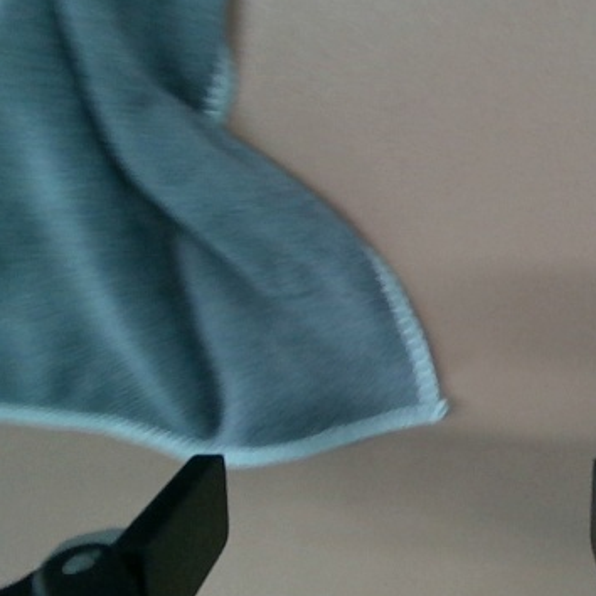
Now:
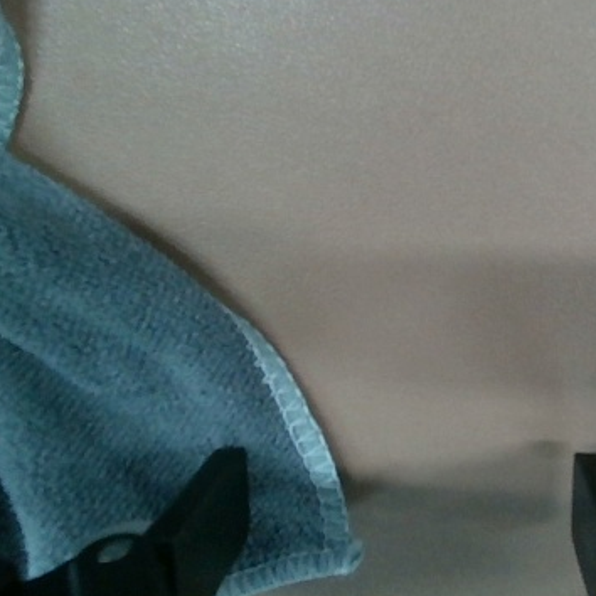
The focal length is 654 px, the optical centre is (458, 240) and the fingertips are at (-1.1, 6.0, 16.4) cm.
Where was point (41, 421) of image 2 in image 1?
[238, 311]
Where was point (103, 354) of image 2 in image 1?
[281, 267]
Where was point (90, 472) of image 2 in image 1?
[267, 347]
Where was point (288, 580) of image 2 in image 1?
[394, 425]
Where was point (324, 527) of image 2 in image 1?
[420, 391]
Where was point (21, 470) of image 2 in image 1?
[225, 342]
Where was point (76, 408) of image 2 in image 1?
[259, 305]
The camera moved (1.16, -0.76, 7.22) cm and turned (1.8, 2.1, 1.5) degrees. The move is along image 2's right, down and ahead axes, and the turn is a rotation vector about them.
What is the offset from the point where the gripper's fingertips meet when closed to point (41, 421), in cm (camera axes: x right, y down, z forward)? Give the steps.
Match in image 1: (238, 311)
Lens distortion: small
With the camera's turn undone = (238, 311) rotated by (-1.8, -2.1, -1.5) degrees = (212, 339)
Shift in x = 212 - 41 = 171 px
Pixels from centre = 212 - 458 = -246 px
Depth = (focal length * move right - pixels from centre * move ahead) / shift = (654 * 1.16 - (-246) * 7.22) / 171 = (758.64 - (-1776.12)) / 171 = 2534.76 / 171 = 14.8 cm
Right of the camera = (x - centre x) * depth / focal length = (41 - 458) * 14.8 / 654 = -9.4 cm
Down from the camera = (y - centre y) * depth / focal length = (421 - 240) * 14.8 / 654 = 4.1 cm
Offset = (right, down, depth) - fingertips = (-9.4, 4.1, 14.8) - (-1.1, 6.0, 16.4) = (-8.3, -1.9, -1.6) cm
Between the fingers? no
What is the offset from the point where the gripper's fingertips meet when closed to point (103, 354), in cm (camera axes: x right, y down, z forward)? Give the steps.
Match in image 1: (281, 267)
Lens distortion: small
With the camera's turn undone = (281, 267) rotated by (-1.8, -2.1, -1.5) degrees = (256, 293)
Shift in x = 256 - 103 = 153 px
Pixels from centre = 256 - 458 = -202 px
Depth = (focal length * move right - pixels from centre * move ahead) / shift = (654 * 1.16 - (-202) * 7.22) / 153 = (758.64 - (-1458.44)) / 153 = 2217.08 / 153 = 14.5 cm
Right of the camera = (x - centre x) * depth / focal length = (103 - 458) * 14.5 / 654 = -7.9 cm
Down from the camera = (y - centre y) * depth / focal length = (354 - 240) * 14.5 / 654 = 2.5 cm
Offset = (right, down, depth) - fingertips = (-7.9, 2.5, 14.5) - (-1.1, 6.0, 16.4) = (-6.8, -3.5, -1.9) cm
Between the fingers? no
